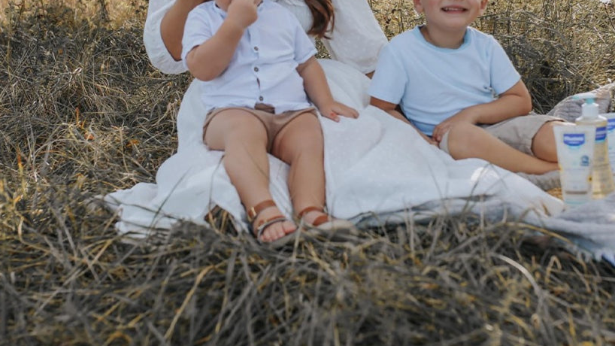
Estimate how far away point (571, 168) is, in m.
2.47
